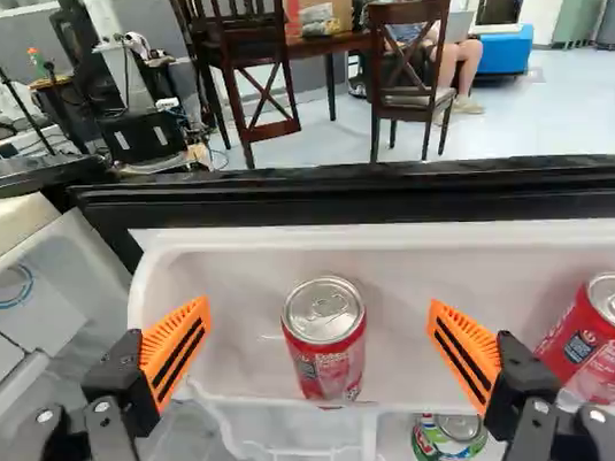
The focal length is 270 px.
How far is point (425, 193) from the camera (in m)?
0.153
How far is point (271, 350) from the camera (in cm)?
26.3
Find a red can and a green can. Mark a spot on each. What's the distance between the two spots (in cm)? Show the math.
Red can: pixel (327, 342), depth ≈ 16.1 cm
Green can: pixel (439, 445), depth ≈ 27.6 cm
Offset in the image plane ≈ 18.8 cm
Depth offset = 27.6 - 16.1 = 11.5 cm
Distance = sqrt(offset in the image plane^2 + depth offset^2) = sqrt(18.8^2 + 11.5^2) = 22.0 cm
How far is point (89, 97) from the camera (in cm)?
190.8
